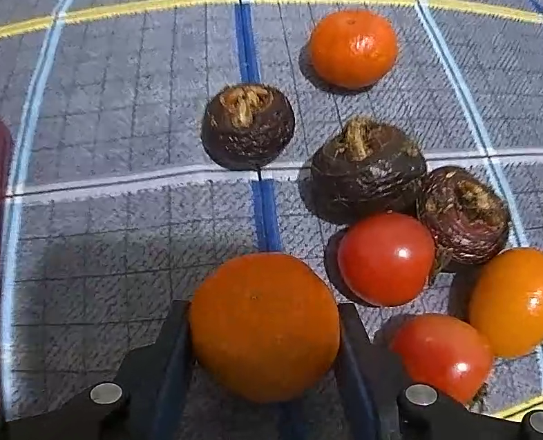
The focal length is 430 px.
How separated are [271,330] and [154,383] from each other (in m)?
0.030

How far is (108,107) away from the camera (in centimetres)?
17.1

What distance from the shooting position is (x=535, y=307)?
116mm

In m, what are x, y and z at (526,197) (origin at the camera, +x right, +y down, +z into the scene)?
(0.114, -0.009, 0.165)

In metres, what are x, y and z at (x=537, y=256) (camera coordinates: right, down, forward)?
(0.090, 0.013, 0.123)

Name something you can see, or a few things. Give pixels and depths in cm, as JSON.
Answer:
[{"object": "orange mandarin", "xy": [263, 325], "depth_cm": 9.6}, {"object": "orange fruit", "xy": [517, 301], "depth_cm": 11.7}]

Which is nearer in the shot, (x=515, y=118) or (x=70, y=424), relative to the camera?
(x=70, y=424)

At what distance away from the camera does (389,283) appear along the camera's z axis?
124mm

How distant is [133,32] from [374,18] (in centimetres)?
11.8

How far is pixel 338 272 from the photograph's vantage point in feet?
0.484

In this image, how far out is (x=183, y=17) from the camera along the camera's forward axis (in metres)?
0.196

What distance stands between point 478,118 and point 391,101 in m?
0.045

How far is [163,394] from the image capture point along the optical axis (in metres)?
0.079

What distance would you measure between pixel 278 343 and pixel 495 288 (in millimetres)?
76

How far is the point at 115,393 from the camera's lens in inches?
2.97

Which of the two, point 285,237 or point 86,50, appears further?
point 86,50

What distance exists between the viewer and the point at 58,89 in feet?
0.573

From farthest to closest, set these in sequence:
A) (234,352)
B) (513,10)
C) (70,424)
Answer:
(513,10)
(234,352)
(70,424)
